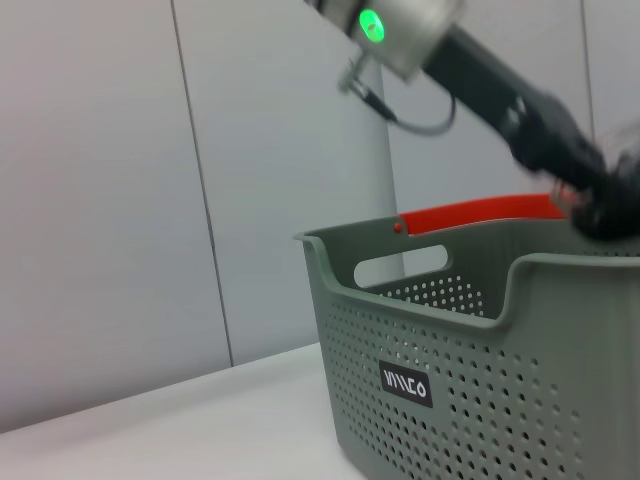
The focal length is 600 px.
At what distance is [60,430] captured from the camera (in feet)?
2.229

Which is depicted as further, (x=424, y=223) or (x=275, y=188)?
(x=275, y=188)

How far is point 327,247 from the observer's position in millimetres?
541

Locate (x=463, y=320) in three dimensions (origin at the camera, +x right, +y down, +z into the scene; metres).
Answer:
(0.072, 0.041, 0.319)

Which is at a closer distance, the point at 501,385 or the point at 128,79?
the point at 501,385

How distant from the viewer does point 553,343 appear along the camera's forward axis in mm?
275

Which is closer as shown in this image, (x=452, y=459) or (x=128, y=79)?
(x=452, y=459)

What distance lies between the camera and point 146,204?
2.608 ft

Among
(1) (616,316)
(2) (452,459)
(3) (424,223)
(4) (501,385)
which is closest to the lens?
(1) (616,316)

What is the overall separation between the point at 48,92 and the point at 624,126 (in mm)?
631

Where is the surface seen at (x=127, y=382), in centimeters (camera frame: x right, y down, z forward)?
(-26.0, 18.4, 79.9)

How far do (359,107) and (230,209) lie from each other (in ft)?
0.803

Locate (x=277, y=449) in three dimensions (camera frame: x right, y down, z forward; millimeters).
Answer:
(-44, 189, 556)

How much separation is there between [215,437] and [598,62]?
48.9cm

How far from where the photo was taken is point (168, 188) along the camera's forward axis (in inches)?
31.68

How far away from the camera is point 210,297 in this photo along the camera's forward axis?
2.757 feet

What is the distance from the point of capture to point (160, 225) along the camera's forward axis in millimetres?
805

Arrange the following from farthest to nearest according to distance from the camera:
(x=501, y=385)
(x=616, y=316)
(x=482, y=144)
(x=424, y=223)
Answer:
(x=482, y=144) → (x=424, y=223) → (x=501, y=385) → (x=616, y=316)

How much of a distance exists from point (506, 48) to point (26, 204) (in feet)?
1.882

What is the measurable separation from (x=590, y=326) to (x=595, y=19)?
1.151 feet

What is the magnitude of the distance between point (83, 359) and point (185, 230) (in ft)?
0.679

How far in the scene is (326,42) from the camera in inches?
34.08

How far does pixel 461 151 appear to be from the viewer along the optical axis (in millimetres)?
710
